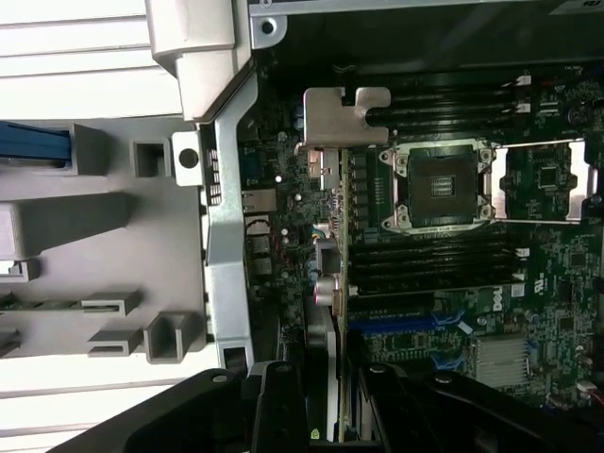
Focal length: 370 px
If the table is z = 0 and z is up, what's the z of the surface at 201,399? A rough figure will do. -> Approximately 0.24 metres
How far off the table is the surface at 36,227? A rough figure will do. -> Approximately 0.13 metres
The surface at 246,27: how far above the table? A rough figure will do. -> Approximately 0.17 metres
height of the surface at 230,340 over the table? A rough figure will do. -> Approximately 0.17 metres
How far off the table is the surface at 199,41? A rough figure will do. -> Approximately 0.17 metres
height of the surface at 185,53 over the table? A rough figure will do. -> Approximately 0.16 metres
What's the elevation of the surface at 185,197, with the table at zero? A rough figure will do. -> Approximately 0.00 metres
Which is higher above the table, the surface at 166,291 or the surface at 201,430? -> The surface at 201,430
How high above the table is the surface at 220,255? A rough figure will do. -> Approximately 0.16 metres
